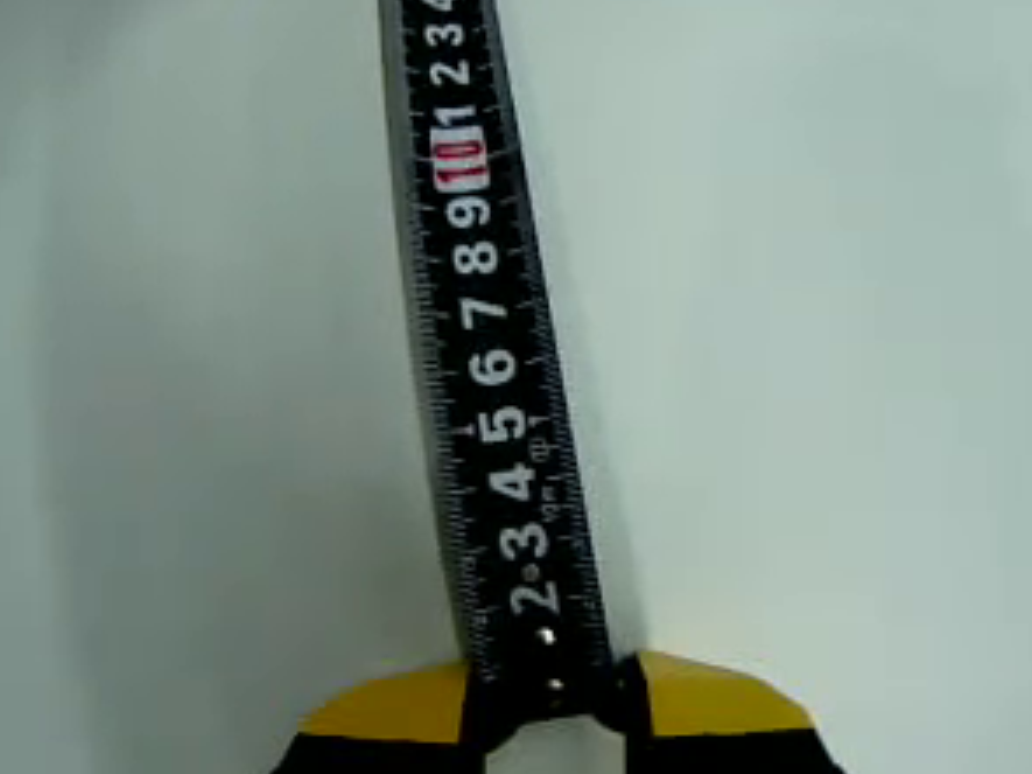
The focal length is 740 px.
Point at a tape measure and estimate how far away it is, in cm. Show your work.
Location: (498, 429)
Edge pixels: (408, 264), (535, 241)
Size in the image = √((535 - 408)² + (264 - 241)²) = 129 px
Physical size ≈ 2.3 cm
Depth = focal length × physical size / size in the image = 740 × 2.3 / 129 = 13.2 cm
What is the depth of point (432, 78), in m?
0.14
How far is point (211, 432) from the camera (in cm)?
13.6
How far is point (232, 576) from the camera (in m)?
0.13
